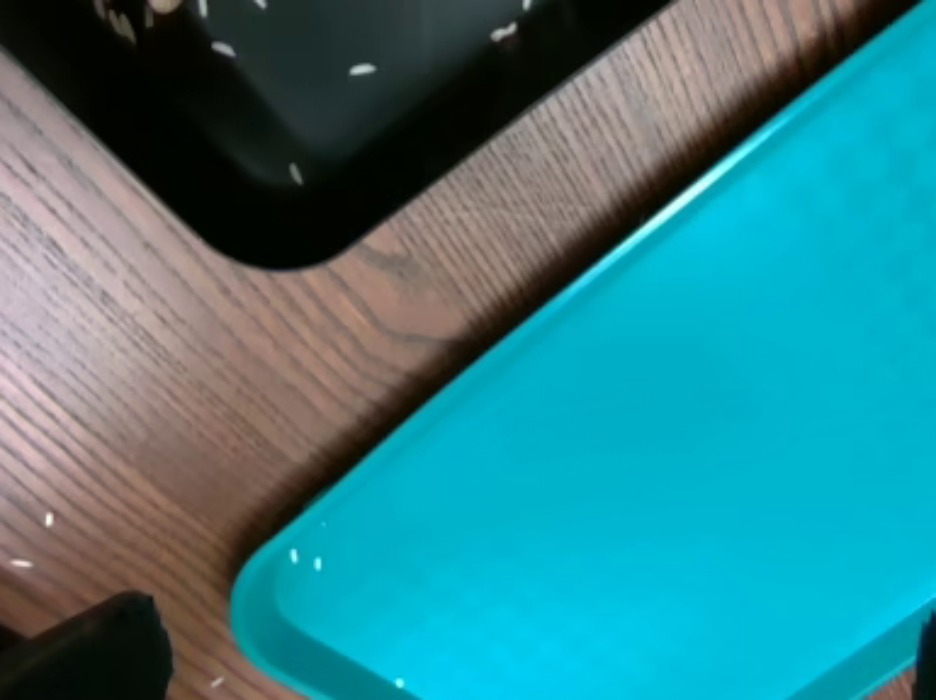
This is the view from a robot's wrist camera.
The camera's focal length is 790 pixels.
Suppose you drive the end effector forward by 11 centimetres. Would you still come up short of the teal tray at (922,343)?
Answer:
Yes
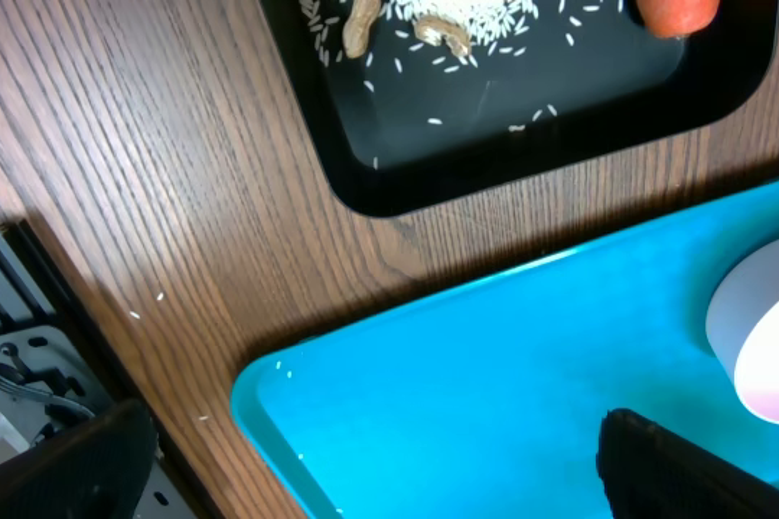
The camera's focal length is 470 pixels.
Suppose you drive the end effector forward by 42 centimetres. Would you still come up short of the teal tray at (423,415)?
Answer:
No
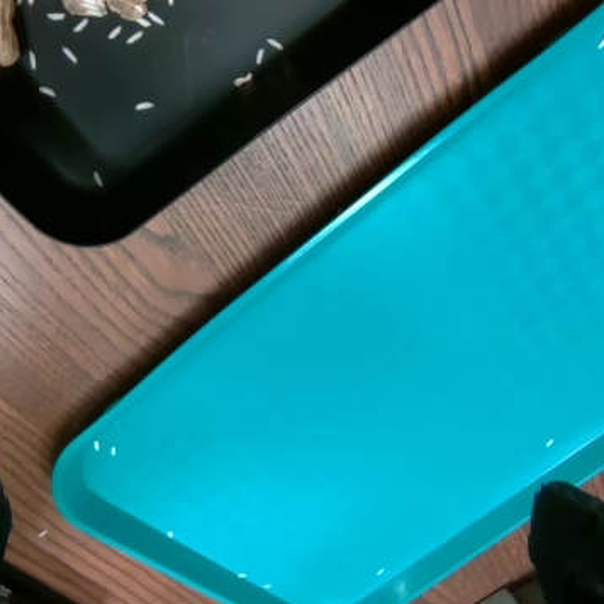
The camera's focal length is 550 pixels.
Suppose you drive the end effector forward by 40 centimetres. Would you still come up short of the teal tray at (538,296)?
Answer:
No
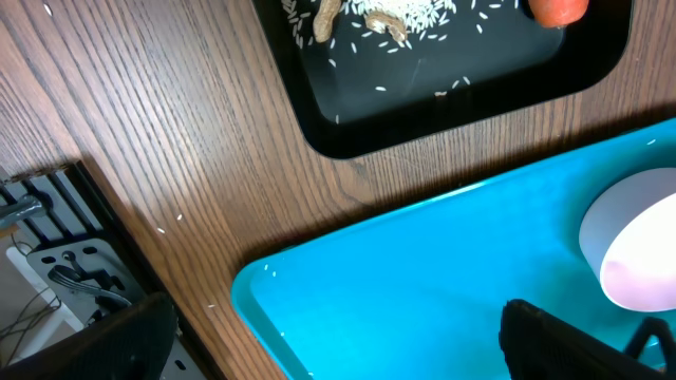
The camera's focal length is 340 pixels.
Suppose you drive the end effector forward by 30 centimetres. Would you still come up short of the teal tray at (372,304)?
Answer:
No
